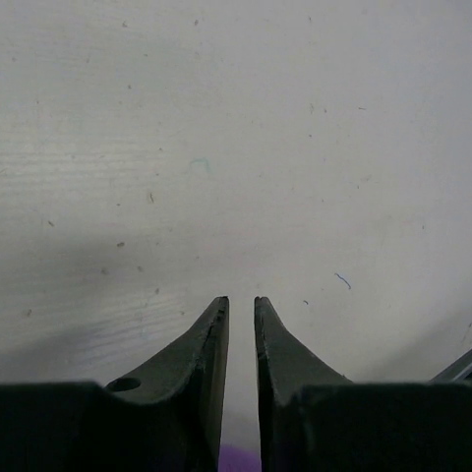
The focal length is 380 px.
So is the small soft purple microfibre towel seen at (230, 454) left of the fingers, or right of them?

left

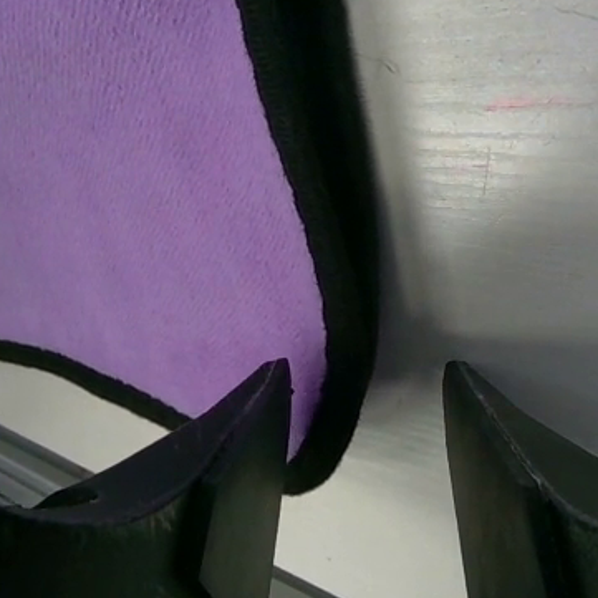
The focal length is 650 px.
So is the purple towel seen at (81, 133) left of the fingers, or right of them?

left

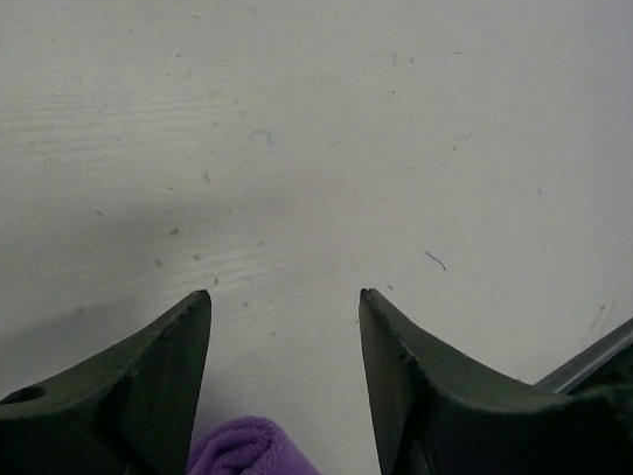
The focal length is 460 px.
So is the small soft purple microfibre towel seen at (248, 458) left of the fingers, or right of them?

left

